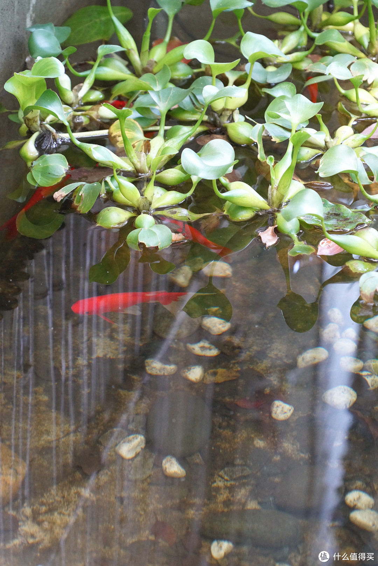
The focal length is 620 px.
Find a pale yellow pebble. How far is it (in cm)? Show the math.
Position in the image: (340, 396)
Edge pixels: (322, 397), (356, 396)
Span in pixels = sqrt((356 - 322)^2 + (397 - 396)^2) = 34 px
Physical span: about 3.8 cm
Distance from the camera = focal length * physical span / span in pixels = 620 * 3.8 / 34 = 69.3 cm
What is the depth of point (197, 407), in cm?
67.1
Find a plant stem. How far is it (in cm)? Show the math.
Position in the image: (128, 146)
Edge pixels: (119, 117), (137, 170)
Span in pixels = sqrt((137 - 119)^2 + (170 - 117)^2) = 56 px
Physical span: about 7.5 cm
Distance from the camera = focal length * physical span / span in pixels = 620 * 7.5 / 56 = 83.0 cm
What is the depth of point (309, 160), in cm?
95.0
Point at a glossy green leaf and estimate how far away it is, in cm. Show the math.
Position in the image: (337, 217)
Edge pixels: (302, 215), (370, 220)
Span in pixels = sqrt((370 - 302)^2 + (220 - 215)^2) = 68 px
Physical span: about 9.2 cm
Distance from the camera = focal length * physical span / span in pixels = 620 * 9.2 / 68 = 83.9 cm
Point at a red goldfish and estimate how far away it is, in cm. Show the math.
Position in the image: (121, 302)
Edge pixels: (72, 309), (186, 293)
Span in pixels = sqrt((186 - 72)^2 + (309 - 293)^2) = 115 px
Physical span: about 14.0 cm
Distance from the camera = focal length * physical span / span in pixels = 620 * 14.0 / 115 = 75.5 cm
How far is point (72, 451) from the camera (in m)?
0.640
